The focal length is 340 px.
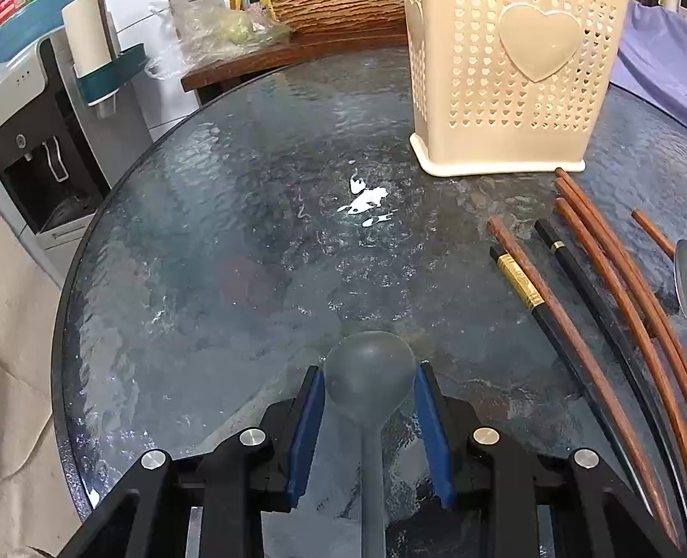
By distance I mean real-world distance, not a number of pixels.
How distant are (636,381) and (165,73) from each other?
888 mm

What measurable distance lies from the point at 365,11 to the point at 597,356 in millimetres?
744

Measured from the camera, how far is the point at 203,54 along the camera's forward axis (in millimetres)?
601

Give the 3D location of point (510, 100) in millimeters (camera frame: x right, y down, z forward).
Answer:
(99, -110, 168)

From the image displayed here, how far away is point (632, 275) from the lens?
0.134 metres

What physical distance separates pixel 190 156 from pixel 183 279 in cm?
16.8

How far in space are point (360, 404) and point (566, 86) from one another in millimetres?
218

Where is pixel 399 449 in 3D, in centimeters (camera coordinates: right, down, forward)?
(2.0, 6.3, 11.3)

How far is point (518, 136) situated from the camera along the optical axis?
18.7 cm

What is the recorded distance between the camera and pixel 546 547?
7.9cm

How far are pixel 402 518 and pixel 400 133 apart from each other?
10.30 inches

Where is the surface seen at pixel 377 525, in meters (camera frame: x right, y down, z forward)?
(0.010, 0.087, 0.096)

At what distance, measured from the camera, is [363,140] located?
10.17 inches

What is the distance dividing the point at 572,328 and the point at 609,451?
0.058 meters

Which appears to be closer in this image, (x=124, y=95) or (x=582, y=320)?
(x=582, y=320)

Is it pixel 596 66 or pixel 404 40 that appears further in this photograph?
pixel 404 40

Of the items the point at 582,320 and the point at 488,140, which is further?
the point at 488,140

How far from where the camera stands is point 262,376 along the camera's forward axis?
14.1cm

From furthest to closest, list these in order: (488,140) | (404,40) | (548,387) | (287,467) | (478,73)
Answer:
(404,40) > (488,140) > (478,73) > (548,387) > (287,467)

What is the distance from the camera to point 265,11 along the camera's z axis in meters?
0.677

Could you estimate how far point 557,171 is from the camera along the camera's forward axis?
0.196 metres

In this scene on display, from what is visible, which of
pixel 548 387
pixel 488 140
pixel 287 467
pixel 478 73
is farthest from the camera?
pixel 488 140

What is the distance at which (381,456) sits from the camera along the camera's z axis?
0.370ft
